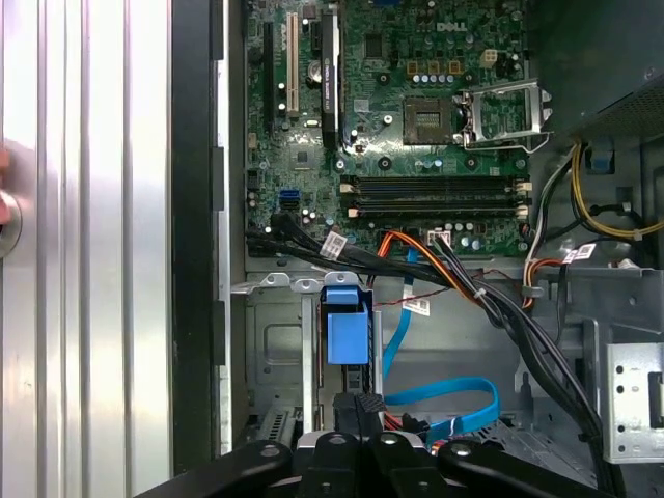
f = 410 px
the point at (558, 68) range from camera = 318 mm
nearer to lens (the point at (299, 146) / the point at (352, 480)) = The point at (352, 480)
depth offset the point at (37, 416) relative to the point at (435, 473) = 273 mm
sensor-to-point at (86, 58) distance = 379 mm
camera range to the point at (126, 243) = 374 mm
